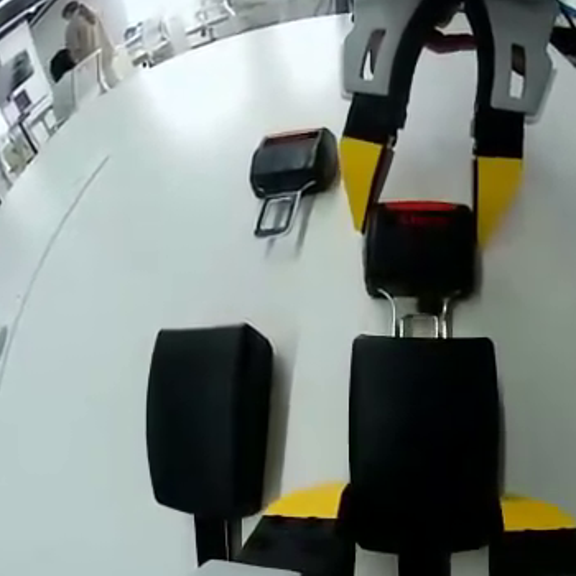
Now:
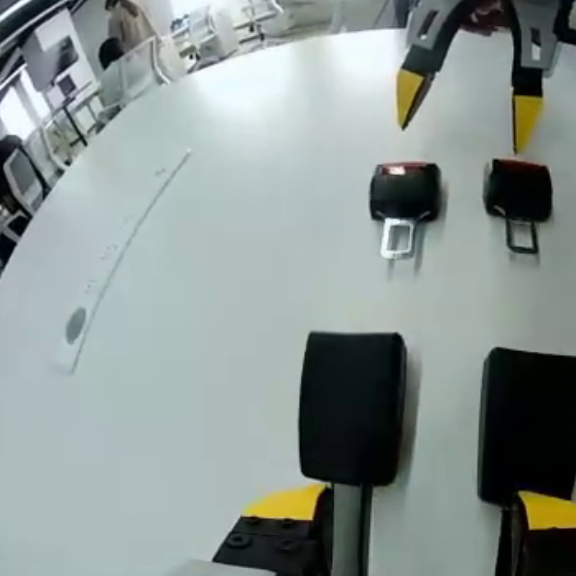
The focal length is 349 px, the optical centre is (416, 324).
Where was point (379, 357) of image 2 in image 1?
[223, 360]
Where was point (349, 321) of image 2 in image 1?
[221, 320]
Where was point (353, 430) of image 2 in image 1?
[198, 449]
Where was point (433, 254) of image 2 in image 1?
[320, 235]
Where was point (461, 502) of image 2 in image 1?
hidden
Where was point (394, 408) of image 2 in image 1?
[241, 423]
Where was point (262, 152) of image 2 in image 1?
[170, 147]
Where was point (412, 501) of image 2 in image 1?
hidden
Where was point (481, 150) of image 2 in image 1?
hidden
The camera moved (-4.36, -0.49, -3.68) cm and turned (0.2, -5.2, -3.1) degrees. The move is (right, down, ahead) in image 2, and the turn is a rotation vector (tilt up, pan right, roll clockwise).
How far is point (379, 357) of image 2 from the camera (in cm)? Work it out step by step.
In image 1: (223, 360)
Lens distortion: too large to triangulate
Depth: about 15.5 cm
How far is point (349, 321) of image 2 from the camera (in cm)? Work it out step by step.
In image 1: (221, 320)
Lens distortion: too large to triangulate
Depth: about 20.0 cm
